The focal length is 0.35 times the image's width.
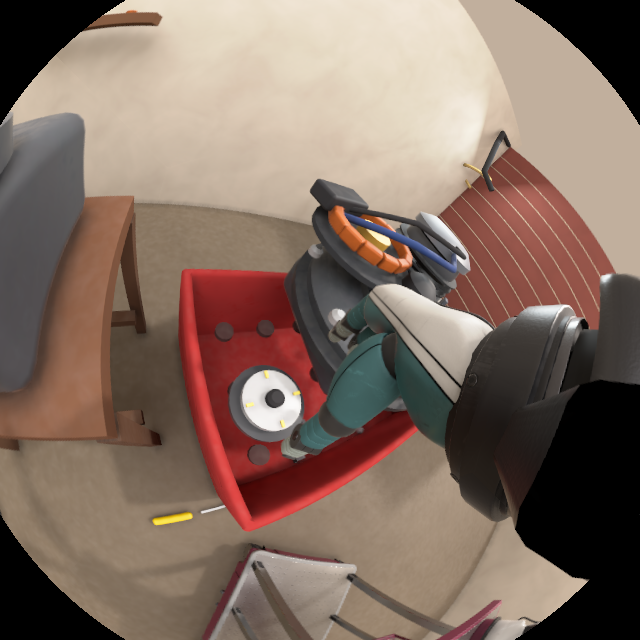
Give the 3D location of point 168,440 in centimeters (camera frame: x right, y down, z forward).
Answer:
(-62.6, 49.8, 69.2)

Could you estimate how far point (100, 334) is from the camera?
0.235 metres

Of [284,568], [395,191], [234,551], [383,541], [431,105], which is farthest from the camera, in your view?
[395,191]

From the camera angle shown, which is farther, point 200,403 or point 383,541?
point 383,541

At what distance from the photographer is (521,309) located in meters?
1.877

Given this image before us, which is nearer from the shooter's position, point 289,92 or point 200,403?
point 200,403

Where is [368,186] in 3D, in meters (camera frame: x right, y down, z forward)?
(0.469, -1.291, 1.887)

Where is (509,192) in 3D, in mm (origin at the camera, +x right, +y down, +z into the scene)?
(2332, -1569, 1757)

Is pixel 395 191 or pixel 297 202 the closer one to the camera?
pixel 297 202

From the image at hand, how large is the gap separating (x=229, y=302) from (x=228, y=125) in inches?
47.52

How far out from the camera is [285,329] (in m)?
1.277

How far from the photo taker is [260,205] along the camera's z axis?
1.706 m

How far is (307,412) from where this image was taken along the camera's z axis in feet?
3.532

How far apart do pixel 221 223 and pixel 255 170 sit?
48.1cm

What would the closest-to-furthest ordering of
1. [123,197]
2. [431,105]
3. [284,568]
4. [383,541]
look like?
[123,197] → [284,568] → [383,541] → [431,105]

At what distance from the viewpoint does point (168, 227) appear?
1205mm

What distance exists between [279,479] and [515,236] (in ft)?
10.328

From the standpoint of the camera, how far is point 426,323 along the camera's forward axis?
0.236ft

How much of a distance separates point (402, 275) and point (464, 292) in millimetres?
2462

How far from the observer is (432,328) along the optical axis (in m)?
0.068

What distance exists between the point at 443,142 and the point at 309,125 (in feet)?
4.564

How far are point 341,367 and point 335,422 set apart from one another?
0.028m

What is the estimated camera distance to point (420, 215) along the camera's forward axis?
27.91 inches
